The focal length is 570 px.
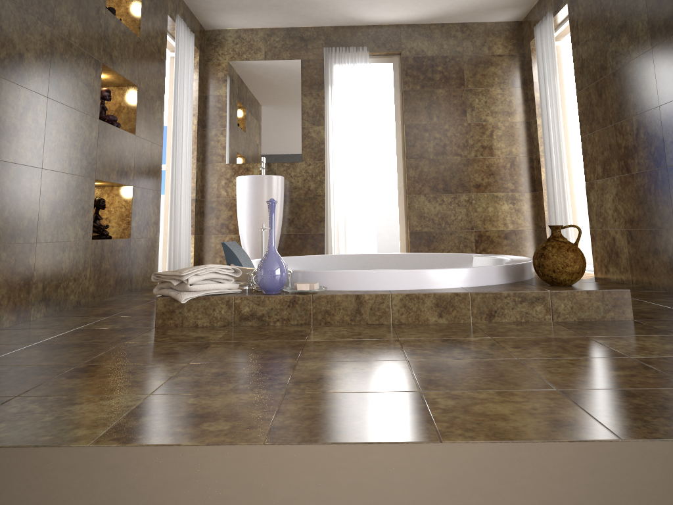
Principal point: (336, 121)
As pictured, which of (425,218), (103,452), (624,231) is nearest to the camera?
(103,452)

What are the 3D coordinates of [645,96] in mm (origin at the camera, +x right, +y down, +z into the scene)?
(1905, -157, 3507)

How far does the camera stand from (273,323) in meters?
2.39

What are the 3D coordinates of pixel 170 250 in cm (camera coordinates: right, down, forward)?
(-133, 103, 455)

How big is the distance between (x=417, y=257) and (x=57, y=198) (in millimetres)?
2446

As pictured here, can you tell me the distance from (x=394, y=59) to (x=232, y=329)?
4118 millimetres

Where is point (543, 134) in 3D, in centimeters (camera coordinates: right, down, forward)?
(190, 12, 522)

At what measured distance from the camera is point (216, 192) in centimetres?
571

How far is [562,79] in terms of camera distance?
218 inches

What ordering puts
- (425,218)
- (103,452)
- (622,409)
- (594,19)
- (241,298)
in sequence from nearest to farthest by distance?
(103,452) < (622,409) < (241,298) < (594,19) < (425,218)

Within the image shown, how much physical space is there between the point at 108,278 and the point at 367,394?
8.59 feet

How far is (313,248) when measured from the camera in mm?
5578

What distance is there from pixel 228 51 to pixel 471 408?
5121 millimetres

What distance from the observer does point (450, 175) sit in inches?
223

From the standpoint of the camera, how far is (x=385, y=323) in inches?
93.7

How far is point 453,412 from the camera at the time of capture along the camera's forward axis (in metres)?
1.23

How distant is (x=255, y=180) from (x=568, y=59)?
3229 mm

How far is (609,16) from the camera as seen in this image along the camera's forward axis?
396 cm

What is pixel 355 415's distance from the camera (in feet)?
4.01

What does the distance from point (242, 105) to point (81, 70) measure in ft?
8.81

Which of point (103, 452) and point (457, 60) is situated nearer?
point (103, 452)

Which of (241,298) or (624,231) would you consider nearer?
(241,298)

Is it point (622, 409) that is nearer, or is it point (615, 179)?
point (622, 409)
